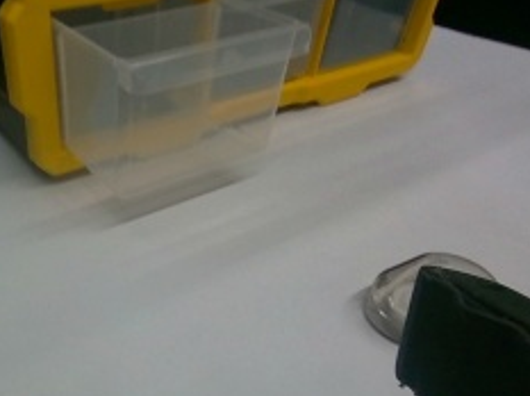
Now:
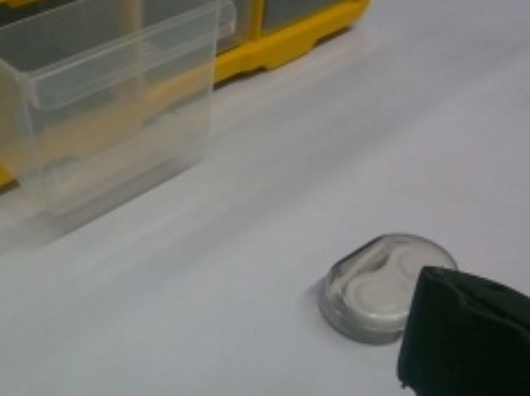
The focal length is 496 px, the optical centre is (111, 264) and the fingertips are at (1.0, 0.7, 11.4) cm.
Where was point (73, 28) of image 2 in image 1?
[146, 39]
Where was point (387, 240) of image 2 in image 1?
[432, 257]
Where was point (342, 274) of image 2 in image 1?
[388, 282]
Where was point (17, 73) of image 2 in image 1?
[114, 59]
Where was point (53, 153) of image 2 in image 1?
[130, 140]
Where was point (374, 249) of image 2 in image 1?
[419, 263]
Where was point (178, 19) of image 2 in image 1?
[258, 34]
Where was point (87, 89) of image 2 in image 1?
[176, 82]
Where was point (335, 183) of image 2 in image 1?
[382, 207]
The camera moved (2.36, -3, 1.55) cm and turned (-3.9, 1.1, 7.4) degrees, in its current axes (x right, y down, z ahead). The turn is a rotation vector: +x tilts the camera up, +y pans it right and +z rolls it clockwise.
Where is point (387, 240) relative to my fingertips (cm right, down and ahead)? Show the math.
Same point in image 1: (432, 257)
Lens distortion: small
Corrected for the turn = (432, 257) rotated by (3.9, -1.1, -7.4) degrees = (415, 183)
Parallax in y = 183 - 240 = -57 px
Pixels from centre = 183 - 264 = -81 px
Depth = (focal length * move down - pixels from centre * move ahead) / parallax = (496 * (-3) - (-81) * 1.55) / (-57) = (-1488 - (-125.55)) / (-57) = -1362.45 / (-57) = 23.9 cm
Right of the camera = (x - centre x) * depth / focal length = (387 - 111) * 23.9 / 496 = 13.3 cm
Down from the camera = (y - centre y) * depth / focal length = (240 - 264) * 23.9 / 496 = -1.2 cm
From the fingertips = (right, down, depth) - fingertips = (13.3, -1.2, 23.9) - (1.0, 0.7, 11.4) = (12.3, -1.9, 12.5) cm
Would closing now pinch that exact spot? no
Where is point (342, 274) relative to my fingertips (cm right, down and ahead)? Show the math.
Same point in image 1: (388, 282)
Lens distortion: small
Corrected for the turn = (388, 282) rotated by (3.9, -1.1, -7.4) degrees = (374, 213)
Parallax in y = 213 - 274 = -61 px
Pixels from centre = 213 - 264 = -51 px
Depth = (focal length * move down - pixels from centre * move ahead) / parallax = (496 * (-3) - (-51) * 1.55) / (-61) = (-1488 - (-79.05)) / (-61) = -1408.95 / (-61) = 23.1 cm
Right of the camera = (x - centre x) * depth / focal length = (342 - 111) * 23.1 / 496 = 10.8 cm
Down from the camera = (y - centre y) * depth / focal length = (274 - 264) * 23.1 / 496 = 0.5 cm
From the fingertips = (right, down, depth) - fingertips = (10.8, 0.5, 23.1) - (1.0, 0.7, 11.4) = (9.8, -0.2, 11.7) cm
Would closing now pinch that exact spot? no
